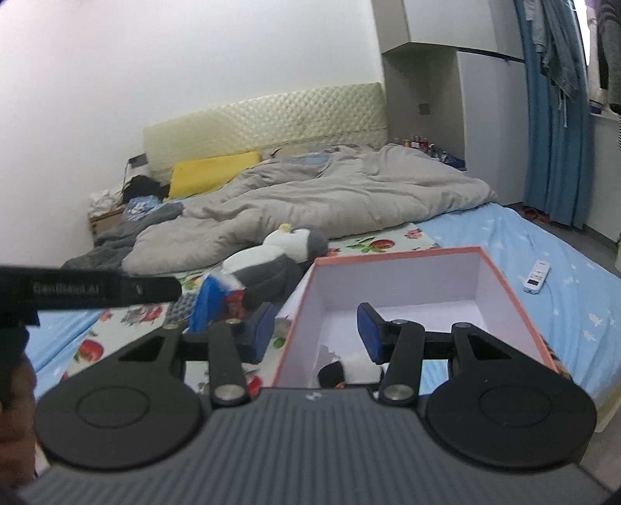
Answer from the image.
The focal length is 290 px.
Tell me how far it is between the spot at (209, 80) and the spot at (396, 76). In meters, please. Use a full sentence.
The estimated distance from the spot at (396, 76) to the spot at (209, 80) is 1.399 meters.
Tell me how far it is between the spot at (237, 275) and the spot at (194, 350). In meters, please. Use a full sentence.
The estimated distance from the spot at (194, 350) to the spot at (237, 275) is 0.461 meters.
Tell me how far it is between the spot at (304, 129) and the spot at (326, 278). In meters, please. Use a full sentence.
The estimated distance from the spot at (326, 278) to the spot at (304, 129) is 1.662 meters.
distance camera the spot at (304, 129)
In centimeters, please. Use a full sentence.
The camera is separated from the spot at (304, 129) by 193.7 centimeters.
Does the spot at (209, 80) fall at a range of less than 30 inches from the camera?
No
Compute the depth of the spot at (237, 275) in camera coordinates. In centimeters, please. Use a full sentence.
The spot at (237, 275) has a depth from the camera of 53.9 centimeters.
